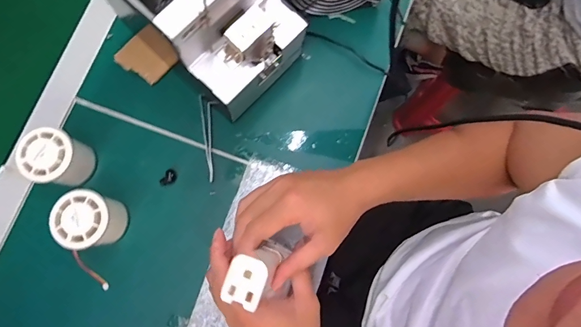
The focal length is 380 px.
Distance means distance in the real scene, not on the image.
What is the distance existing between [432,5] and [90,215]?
2.220 feet

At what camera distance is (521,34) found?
0.673m

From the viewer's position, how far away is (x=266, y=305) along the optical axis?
0.346 meters

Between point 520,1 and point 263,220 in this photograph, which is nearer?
point 263,220

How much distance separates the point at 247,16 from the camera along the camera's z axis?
0.373 m

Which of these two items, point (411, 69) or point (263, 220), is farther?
point (411, 69)

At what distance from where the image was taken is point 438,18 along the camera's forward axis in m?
0.728

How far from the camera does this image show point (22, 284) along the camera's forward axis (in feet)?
1.397

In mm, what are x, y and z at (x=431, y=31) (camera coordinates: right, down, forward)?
(290, -271, 775)

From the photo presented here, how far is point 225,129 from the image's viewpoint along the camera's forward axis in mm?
455

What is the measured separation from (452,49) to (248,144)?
0.558 meters

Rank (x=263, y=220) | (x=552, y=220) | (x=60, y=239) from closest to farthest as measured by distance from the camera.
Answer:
(x=552, y=220), (x=263, y=220), (x=60, y=239)

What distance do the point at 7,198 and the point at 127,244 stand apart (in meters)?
0.159

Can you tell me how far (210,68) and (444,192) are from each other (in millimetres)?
284

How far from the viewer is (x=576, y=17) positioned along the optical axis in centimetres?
58.8

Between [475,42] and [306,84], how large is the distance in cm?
44.7

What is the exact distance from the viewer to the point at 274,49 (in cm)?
40.0

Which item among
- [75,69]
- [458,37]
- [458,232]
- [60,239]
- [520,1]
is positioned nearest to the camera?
[60,239]

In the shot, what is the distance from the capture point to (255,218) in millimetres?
339

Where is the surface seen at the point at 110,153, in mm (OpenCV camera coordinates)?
(-217, -13, 455)

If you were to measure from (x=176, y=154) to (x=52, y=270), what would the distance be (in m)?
0.195

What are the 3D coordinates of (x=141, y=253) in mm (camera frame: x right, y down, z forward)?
(-175, 106, 445)

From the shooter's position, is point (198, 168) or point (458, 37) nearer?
point (198, 168)
